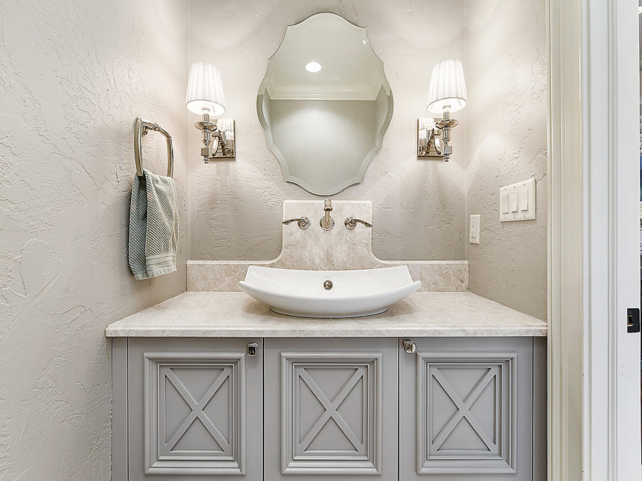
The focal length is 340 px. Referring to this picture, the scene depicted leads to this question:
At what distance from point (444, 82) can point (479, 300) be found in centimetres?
86

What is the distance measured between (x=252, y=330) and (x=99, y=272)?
435mm

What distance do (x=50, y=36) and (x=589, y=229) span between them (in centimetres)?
129

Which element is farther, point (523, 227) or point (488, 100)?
point (488, 100)

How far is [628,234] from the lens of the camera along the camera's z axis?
796 millimetres

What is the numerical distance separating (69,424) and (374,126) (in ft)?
4.76

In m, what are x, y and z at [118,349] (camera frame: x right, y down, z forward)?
(-0.57, 0.30, 0.94)

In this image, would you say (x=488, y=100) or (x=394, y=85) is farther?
(x=394, y=85)

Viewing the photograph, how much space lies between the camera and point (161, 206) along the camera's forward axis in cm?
108

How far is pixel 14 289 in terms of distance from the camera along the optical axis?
0.65m

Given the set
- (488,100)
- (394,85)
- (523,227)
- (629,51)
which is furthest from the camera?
(394,85)

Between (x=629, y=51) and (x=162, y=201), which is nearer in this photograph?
(x=629, y=51)

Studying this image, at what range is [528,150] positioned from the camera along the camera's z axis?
104 centimetres

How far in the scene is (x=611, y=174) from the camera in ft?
2.61

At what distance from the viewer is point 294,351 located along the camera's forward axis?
94 centimetres

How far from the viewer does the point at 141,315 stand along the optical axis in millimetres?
1043

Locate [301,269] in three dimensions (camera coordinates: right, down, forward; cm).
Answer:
(-8, 13, 149)

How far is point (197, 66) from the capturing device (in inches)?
52.5

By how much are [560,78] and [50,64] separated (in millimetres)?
1210

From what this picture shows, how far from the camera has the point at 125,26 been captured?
1.01 m

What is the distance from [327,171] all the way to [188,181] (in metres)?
0.63

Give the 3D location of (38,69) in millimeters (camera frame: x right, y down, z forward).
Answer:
(-587, -355, 698)

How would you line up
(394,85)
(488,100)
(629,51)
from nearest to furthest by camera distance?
(629,51), (488,100), (394,85)
